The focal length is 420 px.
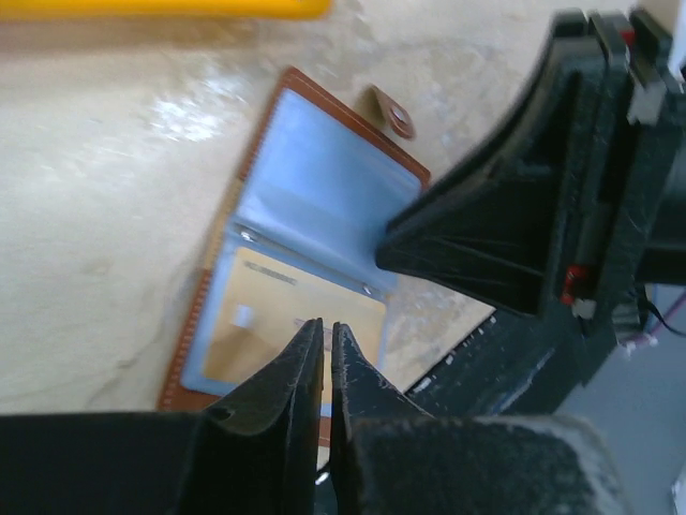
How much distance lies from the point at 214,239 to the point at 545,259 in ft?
0.441

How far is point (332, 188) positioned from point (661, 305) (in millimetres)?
424

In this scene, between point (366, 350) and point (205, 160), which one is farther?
point (366, 350)

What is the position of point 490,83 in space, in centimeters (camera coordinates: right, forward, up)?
(9.2, 27.1, 11.6)

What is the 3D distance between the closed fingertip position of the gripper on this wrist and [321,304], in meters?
0.058

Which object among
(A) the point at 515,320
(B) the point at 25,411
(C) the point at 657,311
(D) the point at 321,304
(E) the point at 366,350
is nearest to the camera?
(B) the point at 25,411

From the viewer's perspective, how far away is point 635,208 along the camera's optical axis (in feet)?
0.415

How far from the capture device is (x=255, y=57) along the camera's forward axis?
0.183m

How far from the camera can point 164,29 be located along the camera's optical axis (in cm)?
16.2

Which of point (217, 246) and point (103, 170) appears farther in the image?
point (217, 246)

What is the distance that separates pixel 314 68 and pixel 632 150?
0.462 feet

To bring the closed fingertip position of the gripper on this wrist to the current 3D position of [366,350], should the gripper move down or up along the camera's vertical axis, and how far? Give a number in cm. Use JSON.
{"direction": "down", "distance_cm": 2.4}

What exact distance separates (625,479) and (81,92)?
1.782ft

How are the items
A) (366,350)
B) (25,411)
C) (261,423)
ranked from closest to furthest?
(261,423) < (25,411) < (366,350)

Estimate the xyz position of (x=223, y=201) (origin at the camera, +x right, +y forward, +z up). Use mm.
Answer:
(-55, 180, 26)

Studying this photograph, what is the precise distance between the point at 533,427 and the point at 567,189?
12.1 cm

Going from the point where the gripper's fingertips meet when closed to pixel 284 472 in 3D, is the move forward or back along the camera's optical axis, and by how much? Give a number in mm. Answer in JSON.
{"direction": "back", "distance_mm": 98}

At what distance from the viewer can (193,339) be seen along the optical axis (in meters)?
0.174

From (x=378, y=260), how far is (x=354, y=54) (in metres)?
0.106

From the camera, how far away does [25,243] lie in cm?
14.3

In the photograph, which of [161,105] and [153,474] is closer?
[153,474]

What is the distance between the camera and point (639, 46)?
0.124 m

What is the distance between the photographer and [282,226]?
0.630 feet

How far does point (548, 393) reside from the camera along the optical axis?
1.075ft

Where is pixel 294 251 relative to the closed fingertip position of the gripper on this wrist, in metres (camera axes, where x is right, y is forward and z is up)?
(-0.018, 0.049, 0.029)

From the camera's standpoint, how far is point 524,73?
0.291 meters

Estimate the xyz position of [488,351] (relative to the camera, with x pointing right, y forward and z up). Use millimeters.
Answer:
(95, 287, -62)
